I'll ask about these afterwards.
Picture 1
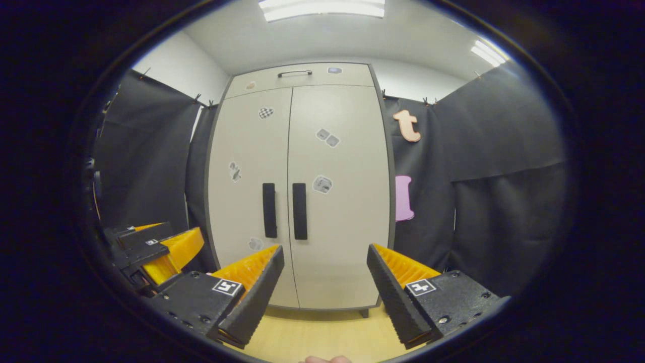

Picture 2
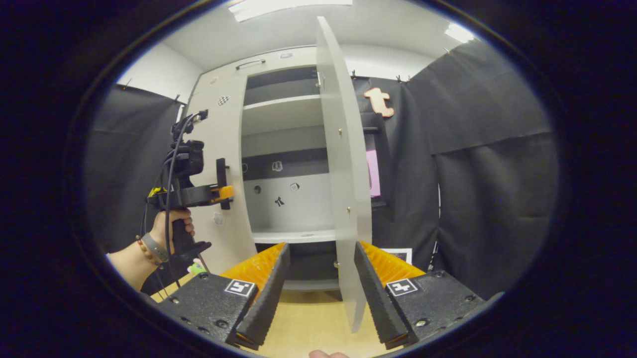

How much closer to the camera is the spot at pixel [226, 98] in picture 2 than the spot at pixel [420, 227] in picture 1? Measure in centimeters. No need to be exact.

52 centimeters

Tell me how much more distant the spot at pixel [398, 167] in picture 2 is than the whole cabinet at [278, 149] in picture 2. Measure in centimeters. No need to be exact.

25 centimeters

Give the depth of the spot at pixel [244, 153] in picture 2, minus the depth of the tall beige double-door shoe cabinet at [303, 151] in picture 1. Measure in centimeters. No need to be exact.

29 centimeters

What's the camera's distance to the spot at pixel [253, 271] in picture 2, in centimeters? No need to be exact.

9 centimeters

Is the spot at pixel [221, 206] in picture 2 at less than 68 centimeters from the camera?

yes

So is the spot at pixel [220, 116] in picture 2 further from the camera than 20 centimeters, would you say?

yes

